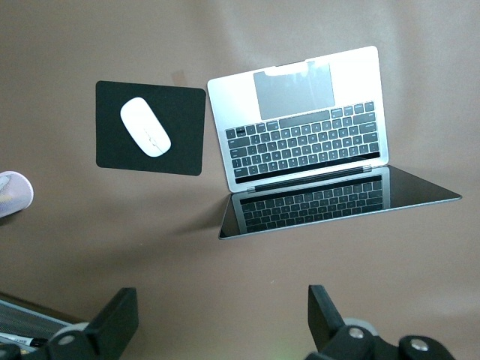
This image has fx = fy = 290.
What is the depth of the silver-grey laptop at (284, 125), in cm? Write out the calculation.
Real size ≈ 30.1 cm
Opposite edges: (219, 139), (382, 106)
Apparent size = √((382 - 219)² + (139 - 106)²) = 166 px
Distance from the camera = focal length × real size / apparent size = 290 × 30.1 / 166 = 52.6 cm
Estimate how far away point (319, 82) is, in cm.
51.5
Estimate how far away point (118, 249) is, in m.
0.595
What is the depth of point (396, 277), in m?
0.584
